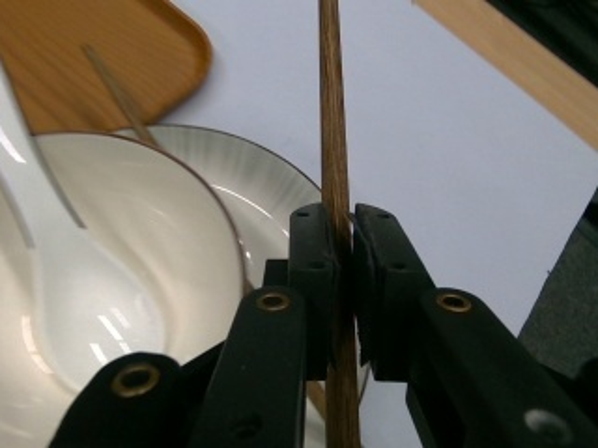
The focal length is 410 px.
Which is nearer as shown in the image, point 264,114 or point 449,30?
point 264,114

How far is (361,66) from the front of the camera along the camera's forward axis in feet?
0.926

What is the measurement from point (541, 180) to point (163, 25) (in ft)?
0.896

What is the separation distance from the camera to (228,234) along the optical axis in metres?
0.141

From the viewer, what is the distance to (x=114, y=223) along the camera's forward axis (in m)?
0.178

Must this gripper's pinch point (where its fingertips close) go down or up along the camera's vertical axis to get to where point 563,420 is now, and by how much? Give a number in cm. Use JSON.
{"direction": "down", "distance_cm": 1.7}

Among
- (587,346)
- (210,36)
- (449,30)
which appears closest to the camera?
(210,36)

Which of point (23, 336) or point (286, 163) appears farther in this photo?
point (286, 163)

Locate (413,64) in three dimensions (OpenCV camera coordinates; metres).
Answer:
(0.084, -0.117, 0.294)

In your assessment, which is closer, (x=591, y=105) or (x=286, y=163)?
(x=286, y=163)

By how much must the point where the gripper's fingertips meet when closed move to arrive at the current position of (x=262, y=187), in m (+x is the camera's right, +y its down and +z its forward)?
(-0.029, -0.025, 0.099)

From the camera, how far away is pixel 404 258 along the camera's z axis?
8.2 centimetres

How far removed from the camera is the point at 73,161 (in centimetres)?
14.9

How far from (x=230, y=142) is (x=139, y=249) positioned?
69mm

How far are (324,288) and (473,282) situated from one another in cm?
19.1

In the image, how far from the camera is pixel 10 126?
133 millimetres

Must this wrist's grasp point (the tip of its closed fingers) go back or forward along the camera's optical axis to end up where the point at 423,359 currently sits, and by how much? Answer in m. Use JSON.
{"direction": "back", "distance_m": 0.041}

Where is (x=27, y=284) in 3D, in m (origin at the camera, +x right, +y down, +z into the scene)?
(-0.108, 0.024, 0.162)

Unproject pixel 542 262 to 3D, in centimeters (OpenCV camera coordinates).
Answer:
(15.6, 2.4, 25.6)

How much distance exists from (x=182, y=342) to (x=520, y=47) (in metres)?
0.360

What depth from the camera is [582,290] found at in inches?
39.74

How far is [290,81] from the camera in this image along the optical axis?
0.264m

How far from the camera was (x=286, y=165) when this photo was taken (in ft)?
0.677

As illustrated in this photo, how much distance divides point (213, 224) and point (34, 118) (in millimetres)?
141

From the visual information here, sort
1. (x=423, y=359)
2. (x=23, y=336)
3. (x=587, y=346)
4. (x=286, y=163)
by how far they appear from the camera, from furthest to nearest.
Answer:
(x=587, y=346) → (x=286, y=163) → (x=23, y=336) → (x=423, y=359)

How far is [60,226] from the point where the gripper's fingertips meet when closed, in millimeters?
102

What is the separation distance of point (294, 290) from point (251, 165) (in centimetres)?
14.0
